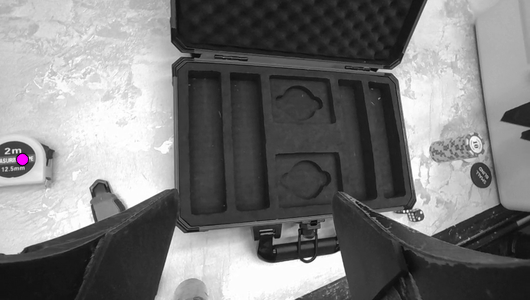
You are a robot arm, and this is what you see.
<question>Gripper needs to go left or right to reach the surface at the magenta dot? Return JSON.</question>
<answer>{"value": "left"}</answer>
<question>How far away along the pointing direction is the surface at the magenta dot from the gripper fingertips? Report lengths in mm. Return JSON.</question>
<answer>{"value_mm": 107}</answer>
